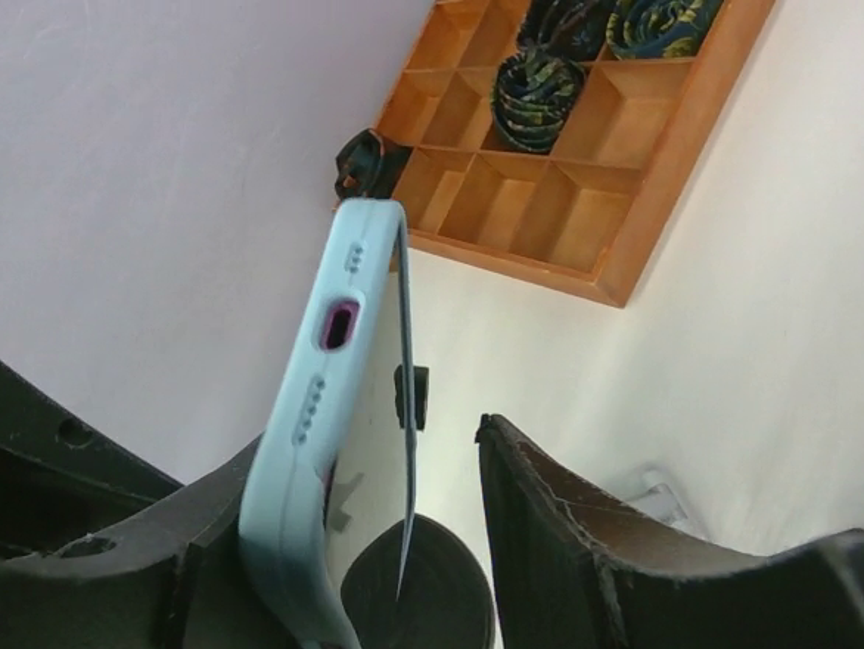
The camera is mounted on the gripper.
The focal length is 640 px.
From the tips of the fingers, how far is it to the phone?
Answer:
Roughly 6.0cm.
Q: lateral offset of the wooden tray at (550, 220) from the end effector's fingertips.
Answer:
Right 12.6cm.
What depth does the camera see the wooden tray at?
Answer:
Roughly 51.9cm.
